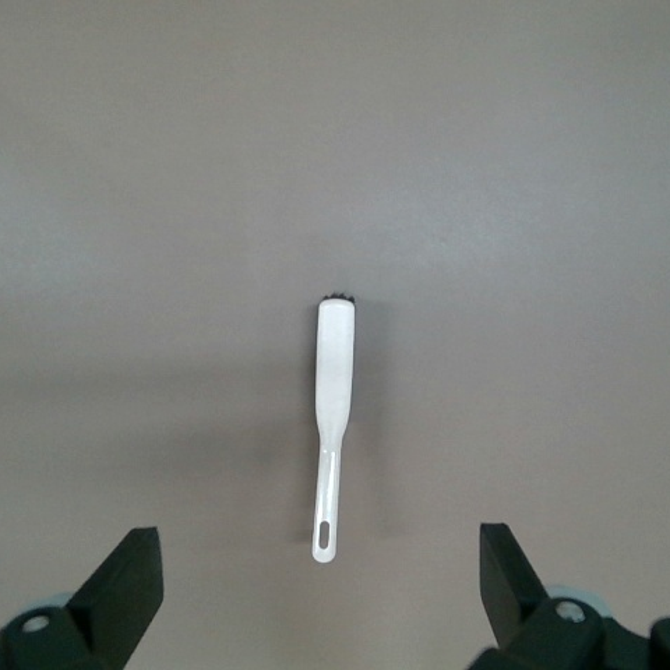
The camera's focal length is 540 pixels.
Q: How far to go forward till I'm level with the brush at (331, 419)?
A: 16.0 inches
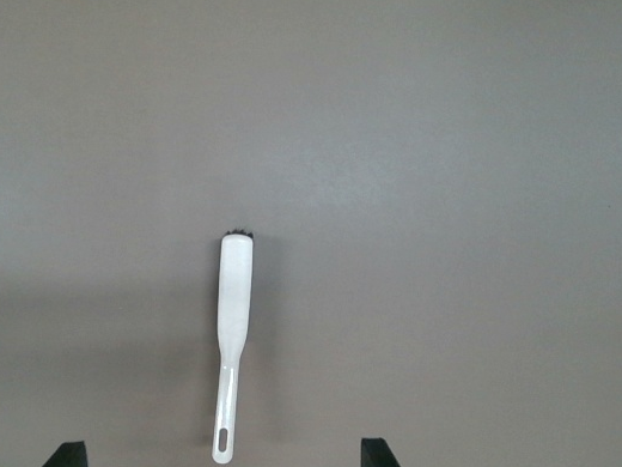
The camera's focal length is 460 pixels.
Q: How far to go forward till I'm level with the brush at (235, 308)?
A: 15.7 inches
